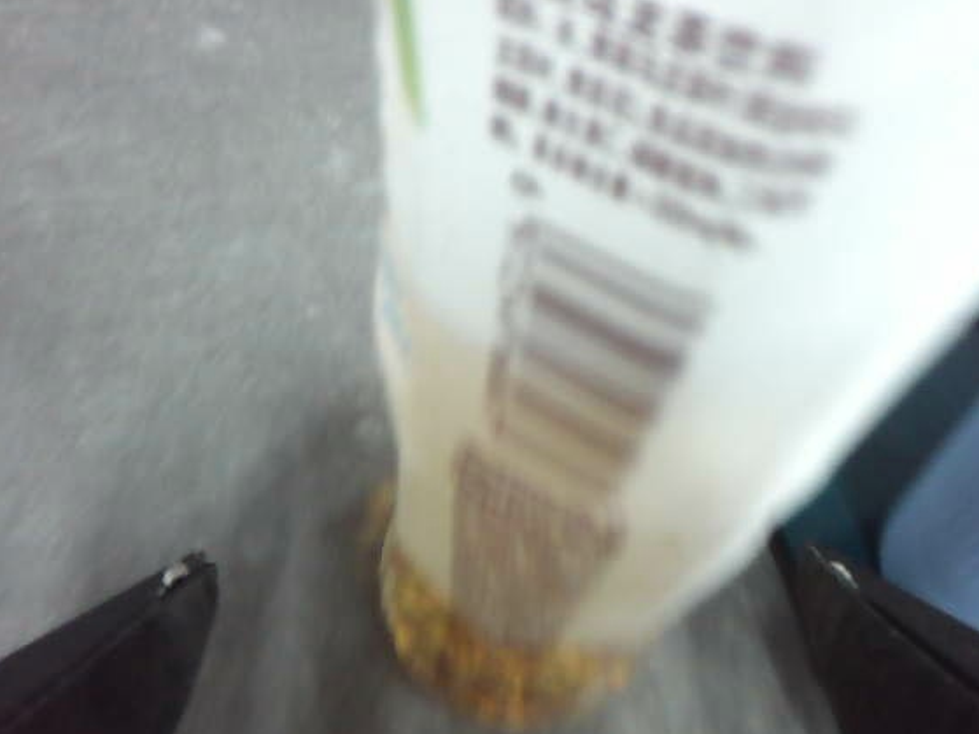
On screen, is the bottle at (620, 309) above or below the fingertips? Above.
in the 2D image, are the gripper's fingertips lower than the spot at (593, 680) No.
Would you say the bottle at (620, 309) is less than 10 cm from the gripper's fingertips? Yes.
